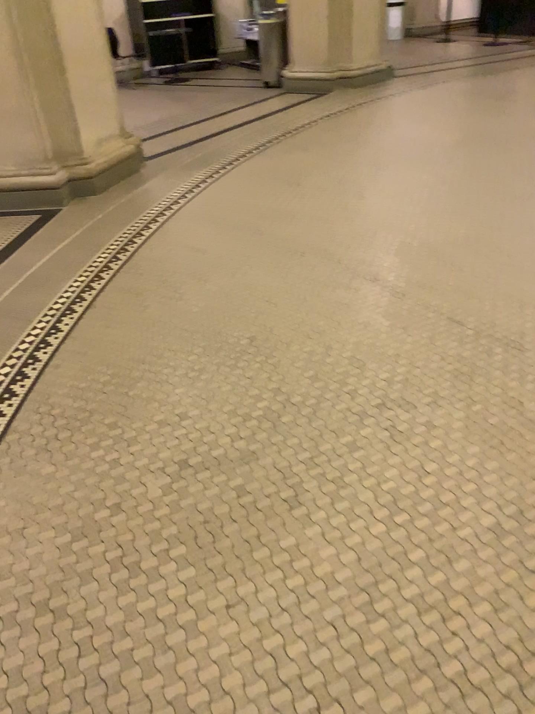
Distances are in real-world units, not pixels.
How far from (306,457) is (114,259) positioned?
77.9 inches

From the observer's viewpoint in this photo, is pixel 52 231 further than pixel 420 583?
Yes

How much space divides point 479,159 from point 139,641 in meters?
4.22

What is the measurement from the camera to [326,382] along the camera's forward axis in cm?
219

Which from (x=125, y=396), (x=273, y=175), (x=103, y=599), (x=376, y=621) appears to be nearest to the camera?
(x=376, y=621)

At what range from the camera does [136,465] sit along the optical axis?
1.88m

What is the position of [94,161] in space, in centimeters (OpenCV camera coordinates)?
(-132, -144, 453)

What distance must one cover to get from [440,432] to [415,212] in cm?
209

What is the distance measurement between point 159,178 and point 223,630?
389cm

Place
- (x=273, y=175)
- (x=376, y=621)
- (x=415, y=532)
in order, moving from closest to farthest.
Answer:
(x=376, y=621), (x=415, y=532), (x=273, y=175)

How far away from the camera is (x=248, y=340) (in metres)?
2.49

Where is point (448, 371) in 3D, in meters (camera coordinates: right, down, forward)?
(0.68, 0.08, 2.19)

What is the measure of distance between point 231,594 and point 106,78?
424 cm

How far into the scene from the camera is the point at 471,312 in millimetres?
2553

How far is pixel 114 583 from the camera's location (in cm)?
152

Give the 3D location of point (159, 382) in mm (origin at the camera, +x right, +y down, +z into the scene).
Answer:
(-414, 126, 2270)

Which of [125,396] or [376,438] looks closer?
[376,438]

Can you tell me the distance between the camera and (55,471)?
188 cm

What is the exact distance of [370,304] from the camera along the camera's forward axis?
106 inches

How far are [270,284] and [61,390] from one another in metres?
1.15

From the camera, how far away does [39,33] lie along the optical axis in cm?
391

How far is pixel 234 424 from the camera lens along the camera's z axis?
2.03m

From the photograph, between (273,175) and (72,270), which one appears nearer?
(72,270)
